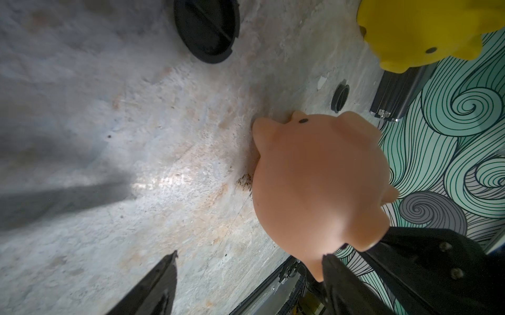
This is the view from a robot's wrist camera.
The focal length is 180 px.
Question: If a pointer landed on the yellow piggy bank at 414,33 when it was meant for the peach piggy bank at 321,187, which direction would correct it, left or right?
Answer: Left.

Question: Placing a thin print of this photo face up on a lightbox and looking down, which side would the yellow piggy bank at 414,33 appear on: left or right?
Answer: Right.

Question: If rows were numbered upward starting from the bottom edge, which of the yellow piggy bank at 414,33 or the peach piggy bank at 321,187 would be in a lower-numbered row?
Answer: The peach piggy bank.

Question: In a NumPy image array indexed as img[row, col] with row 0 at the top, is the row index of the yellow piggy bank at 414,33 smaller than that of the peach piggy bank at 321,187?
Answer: Yes.

